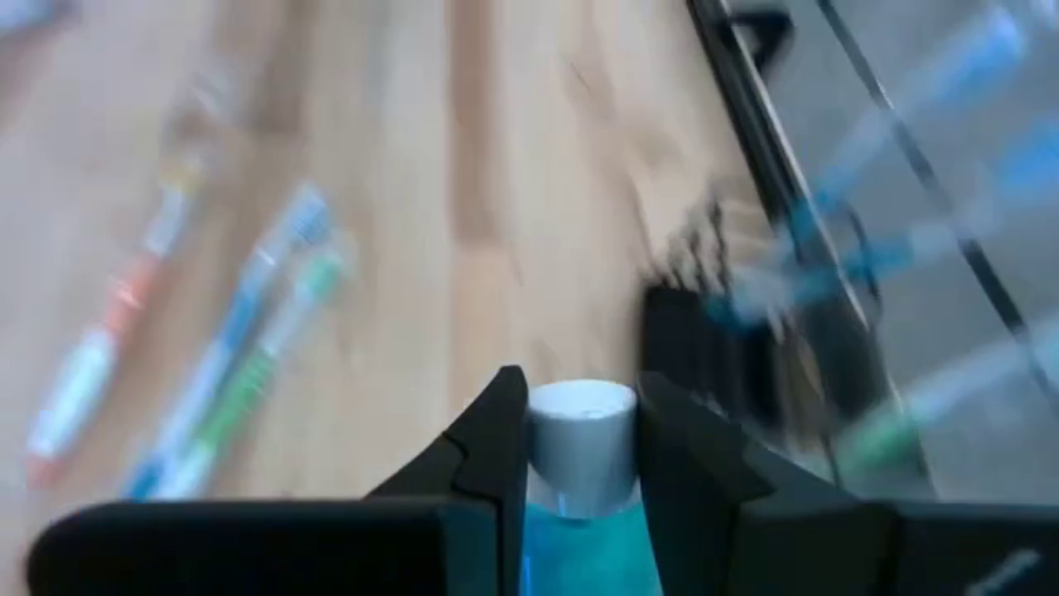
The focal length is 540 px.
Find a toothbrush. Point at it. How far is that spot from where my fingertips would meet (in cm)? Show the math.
Where the fingertips would meet: at (582, 391), depth ≈ 10.9 cm
Toothbrush: at (303, 224), depth ≈ 31.9 cm
Forward = object depth − fingertip depth = 31.9 − 10.9 = 21.0 cm
Right of the fingertips ≈ -14.5 cm
Down from the fingertips ≈ -6.3 cm
Distance = √(forward² + right² + down²) = √(21.0² + (-14.5)² + (-6.3)²) = 26.3 cm
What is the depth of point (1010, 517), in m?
0.04
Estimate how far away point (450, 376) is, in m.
0.29
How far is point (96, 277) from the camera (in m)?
0.28
